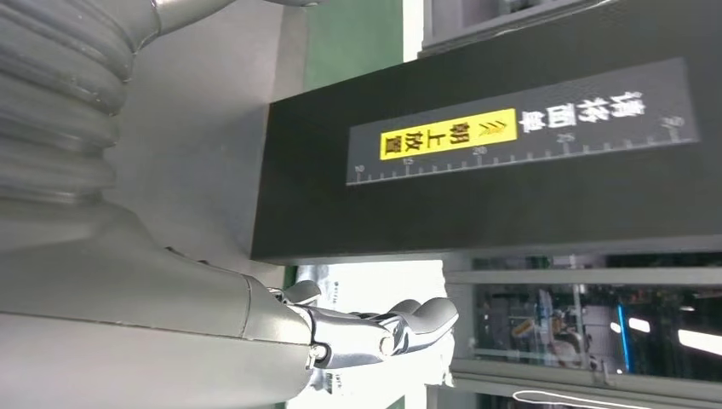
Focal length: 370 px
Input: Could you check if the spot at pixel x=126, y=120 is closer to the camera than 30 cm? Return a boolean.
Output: True
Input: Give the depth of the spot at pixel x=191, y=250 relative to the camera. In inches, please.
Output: Roughly 10.5 in from the viewpoint.
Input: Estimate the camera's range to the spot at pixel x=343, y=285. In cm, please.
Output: Close to 35.4 cm.
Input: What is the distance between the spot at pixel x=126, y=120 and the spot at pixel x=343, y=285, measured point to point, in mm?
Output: Around 222 mm, point to point.
